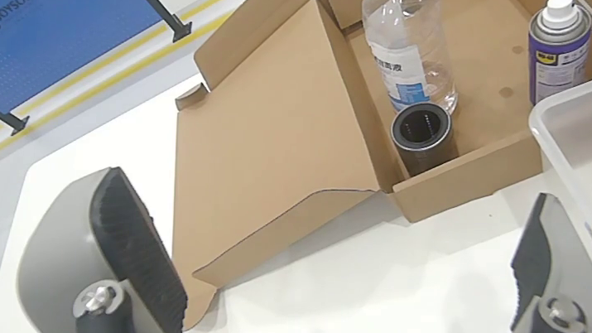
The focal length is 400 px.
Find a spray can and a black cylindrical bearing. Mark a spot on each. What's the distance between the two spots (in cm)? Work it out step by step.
Spray can: at (557, 45), depth ≈ 29.2 cm
Black cylindrical bearing: at (426, 137), depth ≈ 34.7 cm
Difference in the image plane ≈ 10.7 cm
Depth difference = 34.7 − 29.2 = 5.5 cm
Distance = √(difference in the image plane² + depth difference²) = √(10.7² + 5.5²) = 12.0 cm
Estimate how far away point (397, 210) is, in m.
0.379
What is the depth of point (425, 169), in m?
0.342
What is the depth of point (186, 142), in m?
0.546
